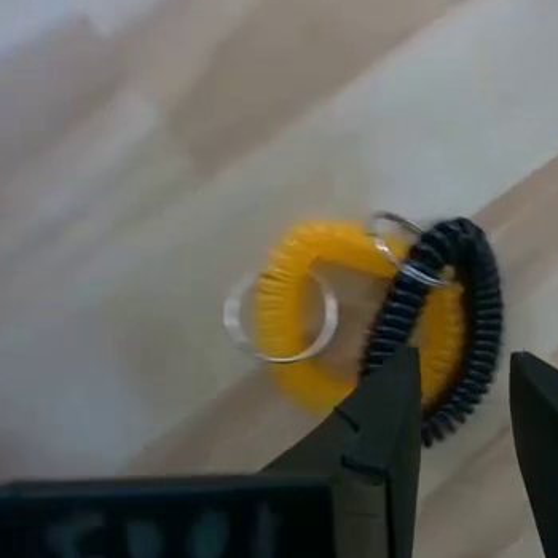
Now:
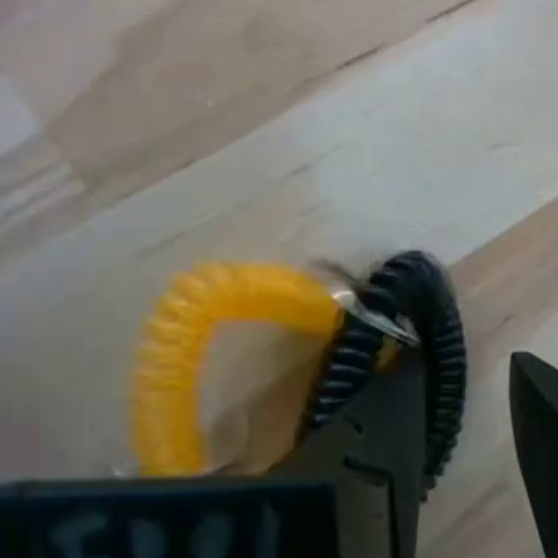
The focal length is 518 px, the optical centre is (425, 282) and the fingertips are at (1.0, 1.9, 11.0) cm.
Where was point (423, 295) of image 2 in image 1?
[465, 249]
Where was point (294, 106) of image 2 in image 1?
[349, 85]
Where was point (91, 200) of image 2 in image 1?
[199, 173]
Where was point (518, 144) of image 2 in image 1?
[533, 103]
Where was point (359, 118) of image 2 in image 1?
[400, 92]
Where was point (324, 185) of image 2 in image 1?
[376, 149]
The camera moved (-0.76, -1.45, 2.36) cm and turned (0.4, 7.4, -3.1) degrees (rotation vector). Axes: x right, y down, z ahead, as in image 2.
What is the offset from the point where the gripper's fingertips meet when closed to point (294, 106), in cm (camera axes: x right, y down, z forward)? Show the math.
In image 1: (349, 85)
Lens distortion: small
Corrected for the turn = (349, 85) rotated by (-0.4, -7.4, 3.1) degrees = (290, 78)
Parallax in y = 78 - 106 = -28 px
Pixels from centre = 78 - 282 = -204 px
Depth = (focal length · move down - pixels from centre · move ahead) / parallax = (518 · (-1.45) - (-204) · 2.36) / (-28) = (-751.1 - (-481.44)) / (-28) = -269.66 / (-28) = 9.6 cm
Right of the camera = (x - centre x) · depth / focal length = (294 - 425) · 9.6 / 518 = -2.4 cm
Down from the camera = (y - centre y) · depth / focal length = (106 - 282) · 9.6 / 518 = -3.3 cm
From the fingertips = (right, down, depth) - fingertips = (-2.4, -3.3, 9.6) - (1.0, 1.9, 11.0) = (-3.4, -5.2, -1.4) cm
If I closed now, would that point be between the fingertips? no
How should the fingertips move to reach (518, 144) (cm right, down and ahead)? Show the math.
In image 1: (533, 103)
Lens distortion: small
Corrected for the turn = (533, 103) rotated by (-0.4, -7.4, 3.1) degrees = (474, 115)
Parallax in x = 474 - 518 = -44 px
Pixels from centre = 474 - 425 = 49 px
Depth = (focal length · move right - pixels from centre · move ahead) / parallax = (518 · (-0.76) - 49 · 2.36) / (-44) = (-393.68 - 115.64) / (-44) = -509.32 / (-44) = 11.6 cm
Right of the camera = (x - centre x) · depth / focal length = (518 - 425) · 11.6 / 518 = 2.1 cm
Down from the camera = (y - centre y) · depth / focal length = (144 - 282) · 11.6 / 518 = -3.1 cm
From the fingertips = (right, down, depth) - fingertips = (2.1, -3.1, 11.6) - (1.0, 1.9, 11.0) = (1.1, -5.0, 0.6) cm
If I closed now, would that point be between the fingertips? no
